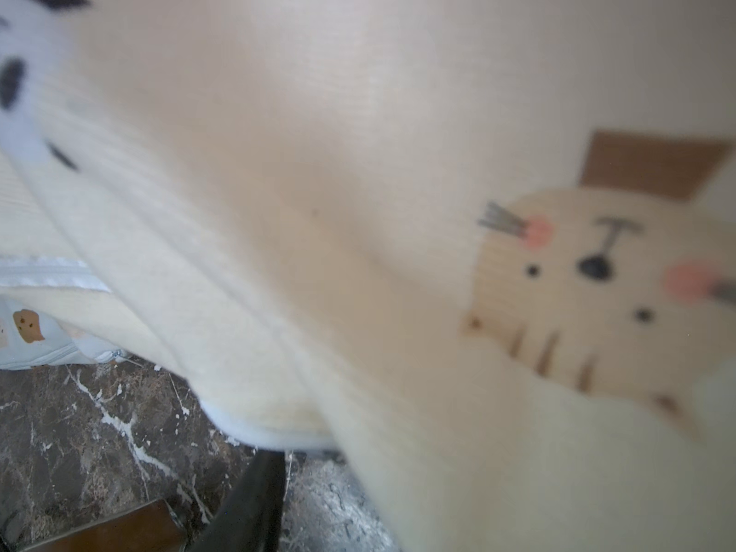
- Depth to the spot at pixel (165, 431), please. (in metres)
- about 0.237 m
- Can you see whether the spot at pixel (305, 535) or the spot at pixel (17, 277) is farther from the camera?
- the spot at pixel (305, 535)
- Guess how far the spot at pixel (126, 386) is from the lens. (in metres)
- about 0.273 m
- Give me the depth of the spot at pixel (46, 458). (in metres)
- about 0.314 m
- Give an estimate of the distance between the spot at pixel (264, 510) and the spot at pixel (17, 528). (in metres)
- about 0.496 m
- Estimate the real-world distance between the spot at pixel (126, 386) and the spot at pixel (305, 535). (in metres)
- about 0.225 m
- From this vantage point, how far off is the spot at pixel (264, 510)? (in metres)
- about 0.072 m
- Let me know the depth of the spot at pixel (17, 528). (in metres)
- about 0.312 m
